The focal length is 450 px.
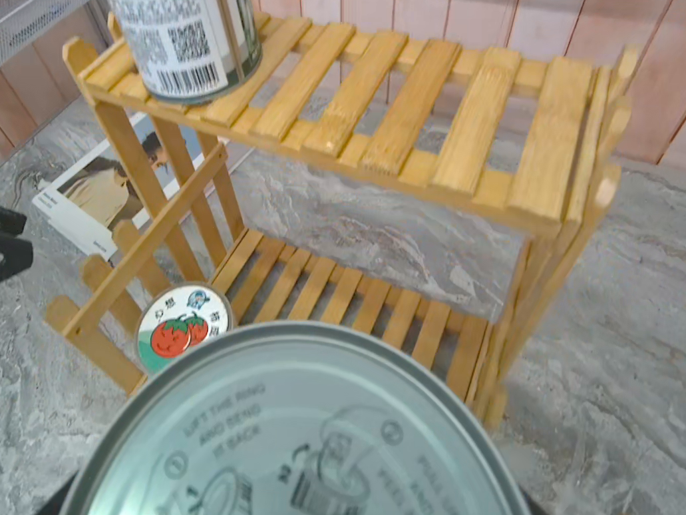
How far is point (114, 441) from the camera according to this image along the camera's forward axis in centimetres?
7.8

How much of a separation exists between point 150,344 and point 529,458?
327 millimetres

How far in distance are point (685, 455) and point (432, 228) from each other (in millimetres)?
278

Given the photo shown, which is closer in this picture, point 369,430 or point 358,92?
point 369,430

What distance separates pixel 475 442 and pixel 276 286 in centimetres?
40.7

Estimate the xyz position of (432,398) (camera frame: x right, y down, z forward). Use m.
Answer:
(0.015, 0.023, 0.084)

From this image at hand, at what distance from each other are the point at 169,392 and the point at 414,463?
4.5 cm

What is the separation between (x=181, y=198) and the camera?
0.37 meters

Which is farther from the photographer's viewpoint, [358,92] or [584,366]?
[584,366]

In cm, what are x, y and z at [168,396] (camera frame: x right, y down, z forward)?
(-3.3, 2.4, 8.2)

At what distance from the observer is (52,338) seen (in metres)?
0.48

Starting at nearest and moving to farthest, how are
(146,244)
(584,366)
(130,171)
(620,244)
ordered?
(130,171) < (146,244) < (584,366) < (620,244)

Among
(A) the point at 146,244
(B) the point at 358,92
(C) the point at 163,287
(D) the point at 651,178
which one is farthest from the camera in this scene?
(D) the point at 651,178

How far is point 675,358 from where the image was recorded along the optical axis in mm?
447

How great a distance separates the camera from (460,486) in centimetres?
7.9

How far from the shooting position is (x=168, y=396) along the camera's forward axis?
8.2 centimetres

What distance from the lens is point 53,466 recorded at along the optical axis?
1.341 ft

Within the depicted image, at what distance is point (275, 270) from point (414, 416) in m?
0.43

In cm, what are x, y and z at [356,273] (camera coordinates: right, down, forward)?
(1.1, 1.4, 48.0)

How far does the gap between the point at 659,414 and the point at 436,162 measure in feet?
1.14

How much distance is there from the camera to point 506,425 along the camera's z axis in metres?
0.42

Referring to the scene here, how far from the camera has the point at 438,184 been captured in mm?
200
